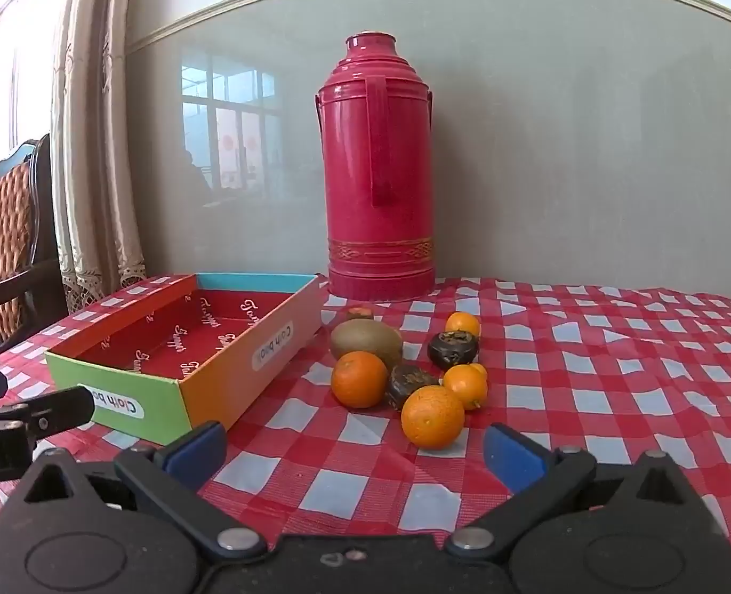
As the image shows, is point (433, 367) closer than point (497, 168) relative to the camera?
Yes

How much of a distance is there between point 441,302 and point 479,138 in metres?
0.271

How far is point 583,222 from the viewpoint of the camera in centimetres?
54.7

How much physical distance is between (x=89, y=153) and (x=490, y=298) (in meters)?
0.799

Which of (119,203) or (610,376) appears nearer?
(610,376)

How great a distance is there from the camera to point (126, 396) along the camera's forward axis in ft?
0.735

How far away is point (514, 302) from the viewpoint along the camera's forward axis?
487 millimetres

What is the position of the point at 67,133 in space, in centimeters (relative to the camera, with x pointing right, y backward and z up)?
(-59.4, -58.6, 34.9)

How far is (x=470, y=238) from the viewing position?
0.608 meters

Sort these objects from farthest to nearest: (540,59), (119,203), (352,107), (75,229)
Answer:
(119,203), (75,229), (540,59), (352,107)

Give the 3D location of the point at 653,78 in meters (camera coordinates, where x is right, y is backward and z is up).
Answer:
(0.461, -0.439, 0.365)

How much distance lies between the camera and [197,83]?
2.150ft

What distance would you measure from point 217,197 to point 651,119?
783 mm

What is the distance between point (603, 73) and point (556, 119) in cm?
12.3

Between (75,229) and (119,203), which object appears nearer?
(75,229)

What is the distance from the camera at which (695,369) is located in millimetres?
287

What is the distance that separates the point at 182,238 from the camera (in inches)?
29.95

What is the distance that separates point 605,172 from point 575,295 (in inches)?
8.15

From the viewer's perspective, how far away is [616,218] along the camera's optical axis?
0.529 m

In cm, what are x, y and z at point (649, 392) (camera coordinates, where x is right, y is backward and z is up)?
(23.9, -26.4, -7.4)

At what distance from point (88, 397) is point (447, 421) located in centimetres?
19.6

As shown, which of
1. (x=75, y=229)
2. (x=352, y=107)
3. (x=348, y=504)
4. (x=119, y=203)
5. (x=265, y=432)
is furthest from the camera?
(x=119, y=203)

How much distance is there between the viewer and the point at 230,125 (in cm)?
66.3
